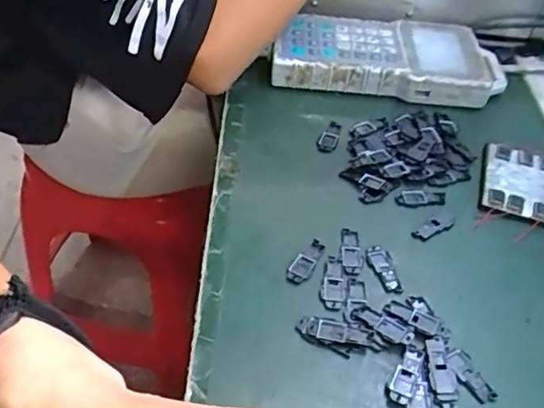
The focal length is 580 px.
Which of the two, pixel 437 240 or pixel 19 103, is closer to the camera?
pixel 437 240

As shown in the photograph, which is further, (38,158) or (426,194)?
(38,158)

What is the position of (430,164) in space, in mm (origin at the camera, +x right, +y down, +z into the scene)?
(129, -32, 474)

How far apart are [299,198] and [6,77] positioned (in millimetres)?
441

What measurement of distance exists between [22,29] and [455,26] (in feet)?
1.475

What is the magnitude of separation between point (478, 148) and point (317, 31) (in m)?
0.186

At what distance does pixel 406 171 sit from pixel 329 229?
9.0cm

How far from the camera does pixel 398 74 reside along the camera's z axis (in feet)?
1.727

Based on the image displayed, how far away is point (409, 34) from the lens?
0.592 meters

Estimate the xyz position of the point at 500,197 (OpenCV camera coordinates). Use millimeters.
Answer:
(178, -5, 452)

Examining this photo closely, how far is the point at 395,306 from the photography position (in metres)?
0.378

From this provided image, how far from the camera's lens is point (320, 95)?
539mm

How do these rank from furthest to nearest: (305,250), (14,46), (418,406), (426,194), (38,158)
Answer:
(38,158), (14,46), (426,194), (305,250), (418,406)

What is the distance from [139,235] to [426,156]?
1.656 feet

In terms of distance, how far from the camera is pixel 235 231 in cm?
41.7

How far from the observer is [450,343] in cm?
36.0

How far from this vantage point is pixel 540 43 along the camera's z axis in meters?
0.627

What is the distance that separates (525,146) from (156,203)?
0.511 m

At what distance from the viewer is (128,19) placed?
481 millimetres

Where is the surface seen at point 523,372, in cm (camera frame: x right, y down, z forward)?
(15.4, 10.3, 35.5)

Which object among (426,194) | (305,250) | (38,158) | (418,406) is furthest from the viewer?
(38,158)

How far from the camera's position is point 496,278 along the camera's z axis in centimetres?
40.3

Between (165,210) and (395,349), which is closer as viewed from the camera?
(395,349)
